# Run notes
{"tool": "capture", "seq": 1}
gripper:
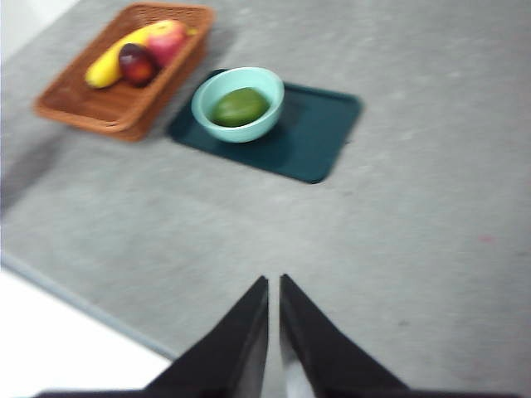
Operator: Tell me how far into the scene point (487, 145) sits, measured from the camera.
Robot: 0.479m
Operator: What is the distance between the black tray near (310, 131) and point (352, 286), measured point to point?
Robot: 0.231m
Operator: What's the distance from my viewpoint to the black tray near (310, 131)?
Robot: 0.535m
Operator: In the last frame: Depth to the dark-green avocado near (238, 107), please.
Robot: 0.516m
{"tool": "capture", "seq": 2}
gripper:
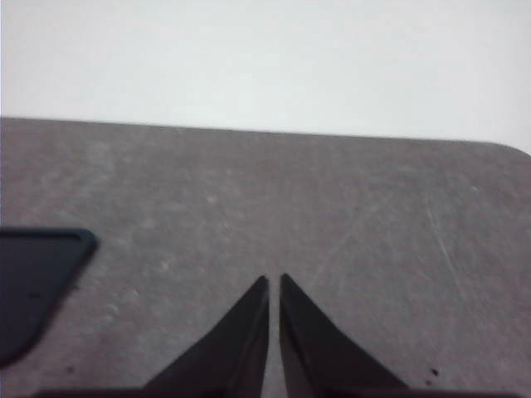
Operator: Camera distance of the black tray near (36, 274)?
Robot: 0.332m
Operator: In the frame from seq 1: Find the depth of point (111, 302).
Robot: 0.442m
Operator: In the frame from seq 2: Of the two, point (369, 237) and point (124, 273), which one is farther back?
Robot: Point (369, 237)
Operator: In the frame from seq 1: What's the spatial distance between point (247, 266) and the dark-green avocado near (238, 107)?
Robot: 0.221m
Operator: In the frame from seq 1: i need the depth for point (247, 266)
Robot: 0.439m
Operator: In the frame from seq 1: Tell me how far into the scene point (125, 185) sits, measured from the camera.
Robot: 0.538m
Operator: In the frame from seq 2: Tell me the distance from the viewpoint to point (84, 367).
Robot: 0.260m
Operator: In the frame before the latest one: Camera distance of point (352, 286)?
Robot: 0.407m
